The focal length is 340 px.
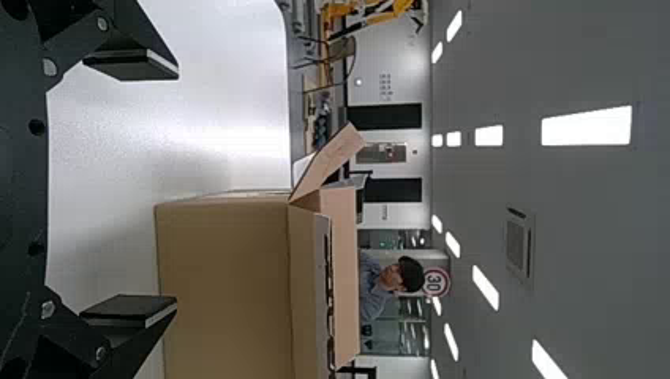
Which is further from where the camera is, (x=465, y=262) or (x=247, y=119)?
(x=465, y=262)

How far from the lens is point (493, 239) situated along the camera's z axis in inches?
200.63

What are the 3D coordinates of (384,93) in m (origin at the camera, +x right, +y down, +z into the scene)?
(1.498, -2.873, 10.393)

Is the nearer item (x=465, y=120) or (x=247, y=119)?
(x=247, y=119)

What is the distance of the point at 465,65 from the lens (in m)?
6.533

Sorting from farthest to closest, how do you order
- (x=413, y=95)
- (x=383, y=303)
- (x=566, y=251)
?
(x=413, y=95) → (x=566, y=251) → (x=383, y=303)

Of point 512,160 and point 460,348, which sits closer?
point 512,160

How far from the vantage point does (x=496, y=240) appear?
4945 mm

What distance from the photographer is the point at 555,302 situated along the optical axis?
3337 mm

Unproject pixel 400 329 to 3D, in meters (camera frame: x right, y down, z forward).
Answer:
(2.117, 4.598, 11.089)

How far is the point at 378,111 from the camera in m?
10.564

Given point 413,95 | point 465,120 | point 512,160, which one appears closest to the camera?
point 512,160

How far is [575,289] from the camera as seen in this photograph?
299.2 cm

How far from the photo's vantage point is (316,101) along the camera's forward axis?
5.178m

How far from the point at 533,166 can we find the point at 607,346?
1875 millimetres

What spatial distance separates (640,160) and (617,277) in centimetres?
86.8

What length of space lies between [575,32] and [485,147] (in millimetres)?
2579

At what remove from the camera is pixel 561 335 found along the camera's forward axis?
127.76 inches

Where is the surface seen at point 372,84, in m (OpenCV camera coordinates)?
(1.118, -3.173, 10.426)

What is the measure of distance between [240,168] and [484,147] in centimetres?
566.4

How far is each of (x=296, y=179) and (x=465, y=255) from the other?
6198 mm

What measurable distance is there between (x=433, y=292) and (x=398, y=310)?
21.761ft

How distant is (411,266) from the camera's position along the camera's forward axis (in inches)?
80.66
